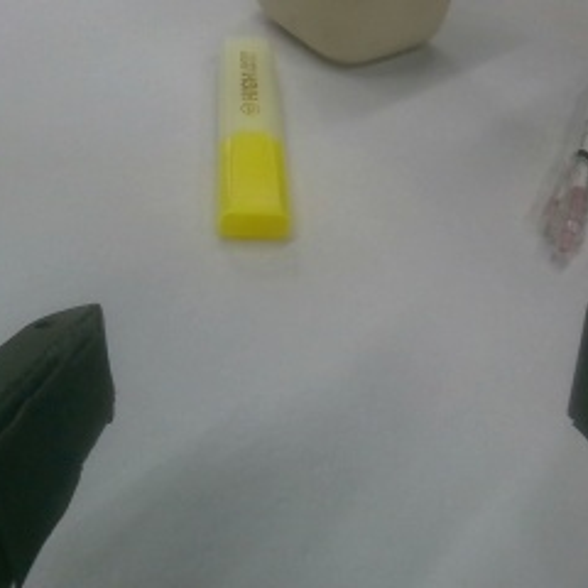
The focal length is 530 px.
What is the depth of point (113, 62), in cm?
23.8
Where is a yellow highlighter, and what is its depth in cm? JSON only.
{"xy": [256, 192], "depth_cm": 17.6}
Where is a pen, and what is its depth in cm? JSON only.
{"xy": [564, 219], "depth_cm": 19.5}
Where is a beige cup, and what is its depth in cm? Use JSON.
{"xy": [356, 30], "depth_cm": 23.9}
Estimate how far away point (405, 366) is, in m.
0.16
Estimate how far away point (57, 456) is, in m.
0.07
